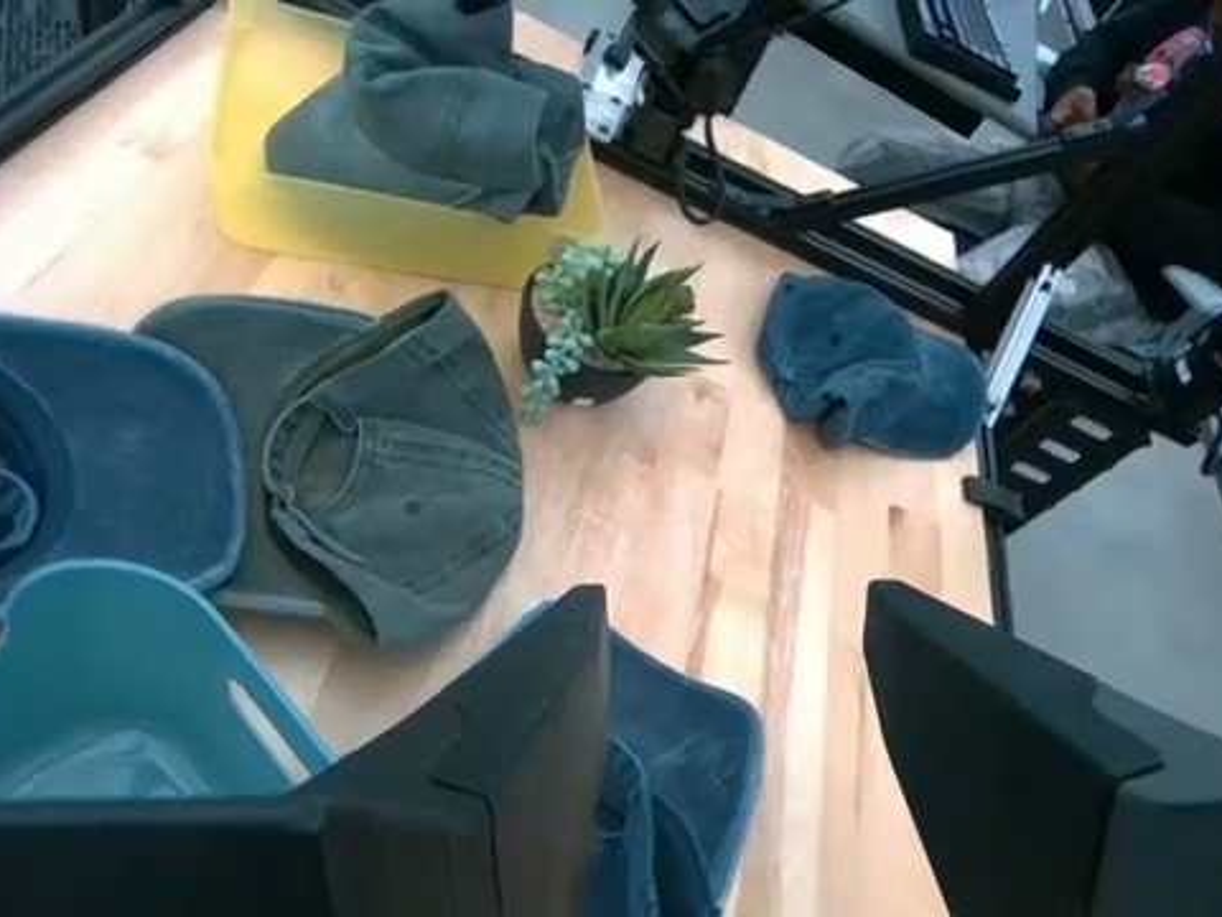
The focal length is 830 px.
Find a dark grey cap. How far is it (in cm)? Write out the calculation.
Position in the image: (370, 398)
Edge pixels: (306, 306), (406, 646)
Apparent size = √((406 − 306)² + (646 − 306)²) = 354 px
Actual size ≈ 18.6 cm
Distance = focal length × actual size / apparent size = 830 × 18.6 / 354 = 43.6 cm
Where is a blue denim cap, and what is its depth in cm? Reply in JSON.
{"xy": [879, 380], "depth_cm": 63.0}
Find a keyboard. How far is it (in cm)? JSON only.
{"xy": [953, 36], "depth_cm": 102.7}
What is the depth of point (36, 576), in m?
0.271
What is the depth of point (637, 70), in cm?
71.9
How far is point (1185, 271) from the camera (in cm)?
138.7
